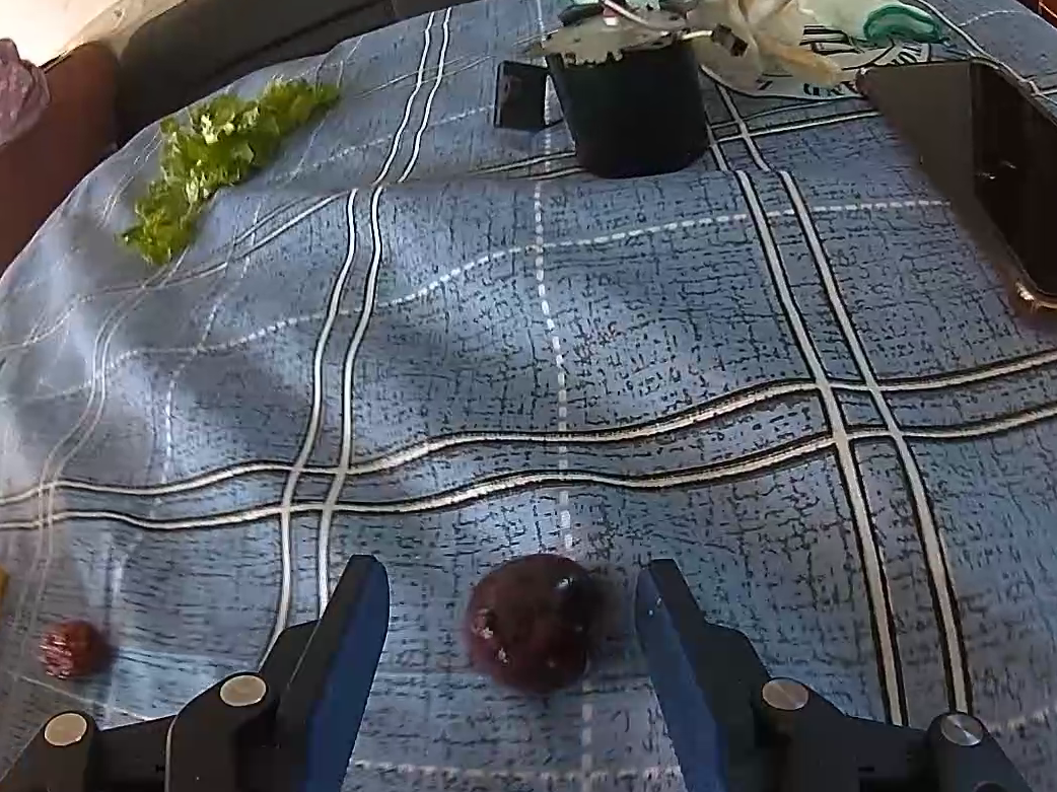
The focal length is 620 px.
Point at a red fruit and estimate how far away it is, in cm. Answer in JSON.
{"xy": [72, 649], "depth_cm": 15.8}
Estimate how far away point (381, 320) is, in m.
0.210
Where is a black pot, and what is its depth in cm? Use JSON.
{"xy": [635, 106], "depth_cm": 20.3}
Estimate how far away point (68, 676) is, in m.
0.160
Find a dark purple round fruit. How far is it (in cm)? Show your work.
Location: (534, 624)
Endpoints: (471, 593), (596, 648)
Size in the image = sqrt((596 - 471)**2 + (648 - 593)**2) = 137 px
True size ~ 2.8 cm
Depth = focal length * true size / size in the image = 620 * 2.8 / 137 = 12.7 cm
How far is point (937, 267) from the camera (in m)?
0.149
